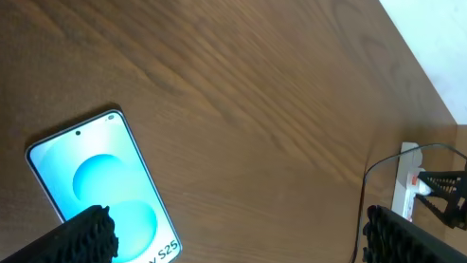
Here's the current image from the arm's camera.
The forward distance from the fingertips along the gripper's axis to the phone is 11.6 cm.
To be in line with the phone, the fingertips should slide 11.7 cm left.
